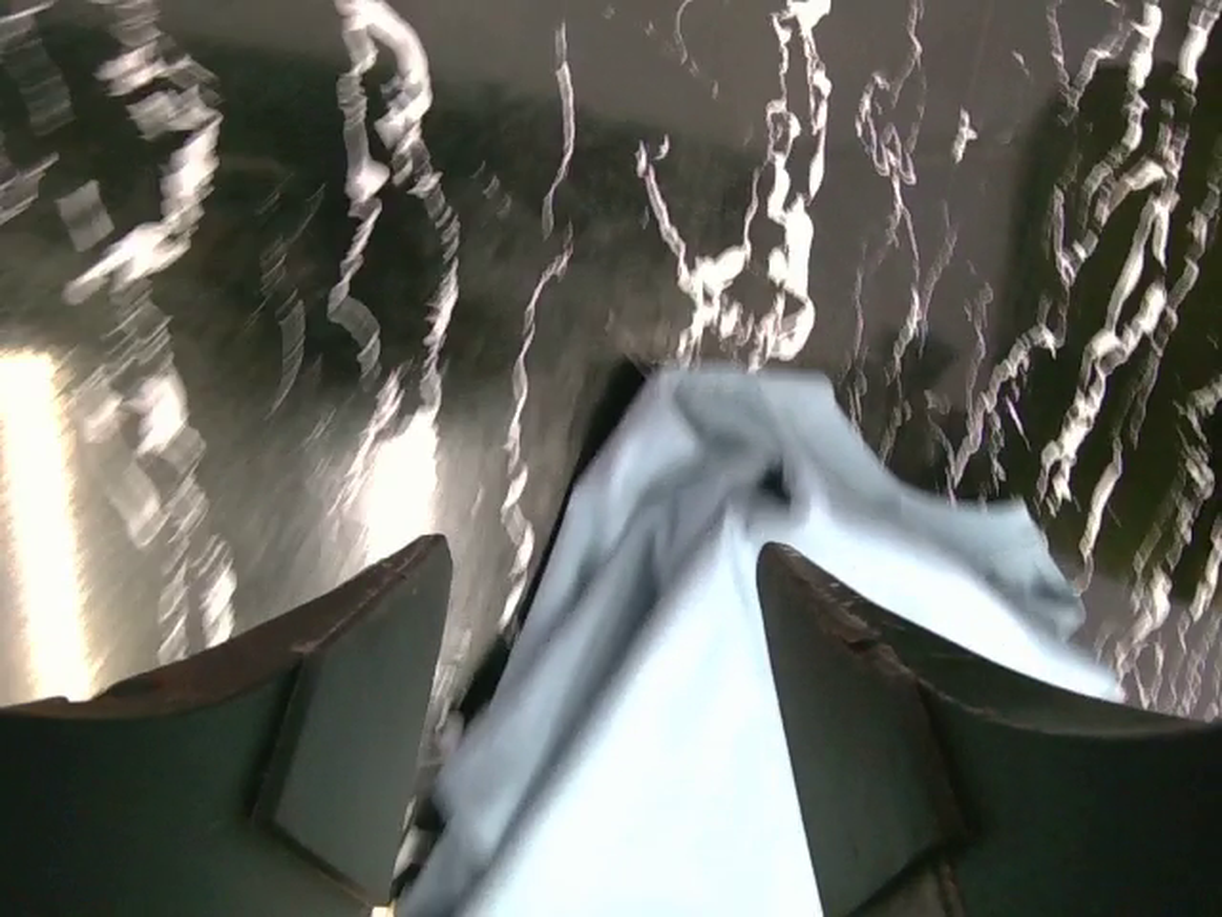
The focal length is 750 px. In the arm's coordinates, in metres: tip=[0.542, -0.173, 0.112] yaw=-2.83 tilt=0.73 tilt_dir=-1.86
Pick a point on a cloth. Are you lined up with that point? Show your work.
Cloth: pixel (617, 784)
Spot straight below the gripper: (471, 453)
Offset right in the image ~ 0.035 m
Offset up in the image ~ -0.109 m
Image right, in the arm's axes = (cos(yaw), sin(yaw)) = (cos(-2.83), sin(-2.83)) = (-0.952, -0.307)
Image up, in the arm's axes = (-sin(yaw), cos(yaw)) = (0.307, -0.952)
Move = offset right * image right + offset up * image up = 0.035 * (-0.952, -0.307) + (-0.109) * (0.307, -0.952) = (-0.067, 0.093) m
Target = tip + move = (0.542, -0.173) + (-0.067, 0.093) = (0.475, -0.080) m
Distance to move = sqrt((-0.067)**2 + 0.093**2) = 0.115 m
Lined up (within 0.02 m)? 0.115 >= 0.02, so no
